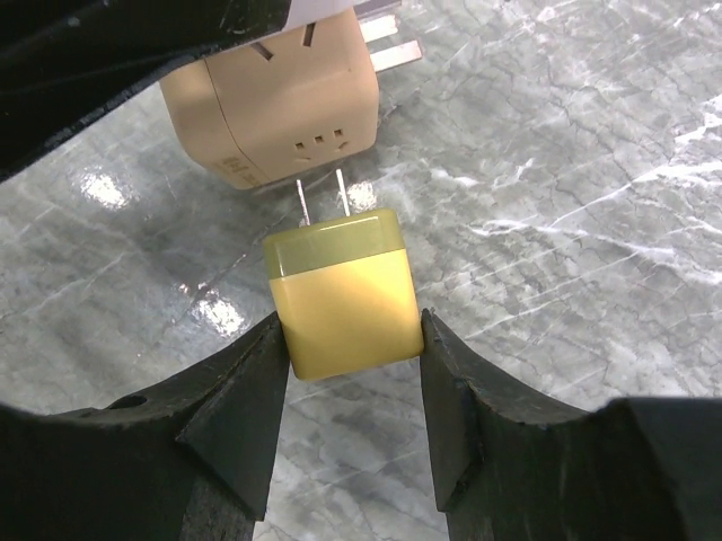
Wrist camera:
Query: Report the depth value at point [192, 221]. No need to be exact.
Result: Roughly 7 in.
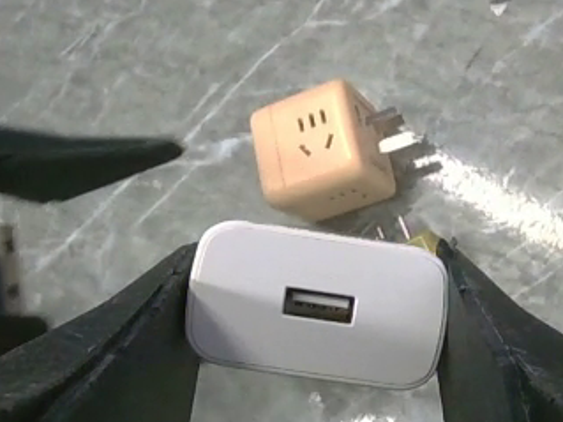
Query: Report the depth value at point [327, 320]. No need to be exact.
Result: Roughly 5 in.
